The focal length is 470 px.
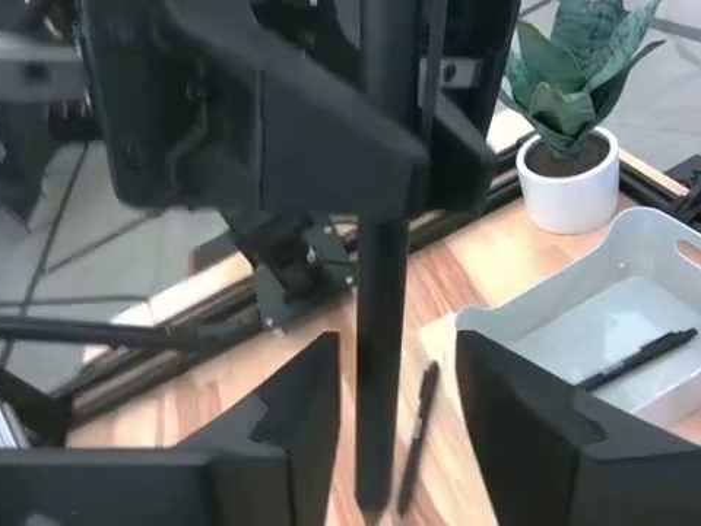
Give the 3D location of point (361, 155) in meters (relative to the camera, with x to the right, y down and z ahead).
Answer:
(0.002, -0.017, 0.076)

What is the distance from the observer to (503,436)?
0.079m

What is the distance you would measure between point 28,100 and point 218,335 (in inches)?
19.21

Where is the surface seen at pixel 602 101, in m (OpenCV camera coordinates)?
(0.217, -0.139, 0.406)

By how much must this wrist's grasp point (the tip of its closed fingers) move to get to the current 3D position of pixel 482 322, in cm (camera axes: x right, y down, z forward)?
(10.2, 3.2, 29.8)

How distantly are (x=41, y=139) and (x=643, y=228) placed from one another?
0.425 m

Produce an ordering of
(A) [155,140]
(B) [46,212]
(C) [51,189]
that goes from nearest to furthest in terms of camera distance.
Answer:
(A) [155,140], (B) [46,212], (C) [51,189]

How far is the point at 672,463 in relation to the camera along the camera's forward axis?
0.043 m

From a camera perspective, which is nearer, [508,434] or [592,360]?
[508,434]

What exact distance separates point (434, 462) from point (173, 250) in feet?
7.583

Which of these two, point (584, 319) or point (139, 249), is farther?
point (139, 249)

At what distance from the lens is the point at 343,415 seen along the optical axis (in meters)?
0.463

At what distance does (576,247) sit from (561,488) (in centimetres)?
47.5

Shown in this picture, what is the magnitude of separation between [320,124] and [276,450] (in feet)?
0.167

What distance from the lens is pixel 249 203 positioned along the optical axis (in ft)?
0.326

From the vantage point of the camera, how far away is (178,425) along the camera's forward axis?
53.5cm

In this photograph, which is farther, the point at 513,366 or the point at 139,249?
the point at 139,249

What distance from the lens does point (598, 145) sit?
1.536 ft

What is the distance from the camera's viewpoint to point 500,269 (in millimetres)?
507

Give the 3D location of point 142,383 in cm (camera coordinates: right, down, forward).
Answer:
(-25.9, 15.0, 58.9)

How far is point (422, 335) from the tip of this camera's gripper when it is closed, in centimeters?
38.8

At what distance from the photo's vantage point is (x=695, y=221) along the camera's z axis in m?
0.439

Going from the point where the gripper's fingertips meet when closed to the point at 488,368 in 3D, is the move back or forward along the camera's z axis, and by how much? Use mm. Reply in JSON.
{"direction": "back", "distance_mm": 24}

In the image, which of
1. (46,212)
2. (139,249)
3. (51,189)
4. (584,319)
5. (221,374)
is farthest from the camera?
(51,189)

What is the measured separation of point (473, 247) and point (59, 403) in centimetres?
54.5

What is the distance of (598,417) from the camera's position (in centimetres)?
6.5

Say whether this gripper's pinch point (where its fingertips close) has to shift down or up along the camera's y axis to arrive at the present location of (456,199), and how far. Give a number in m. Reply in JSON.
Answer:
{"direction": "up", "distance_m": 0.030}
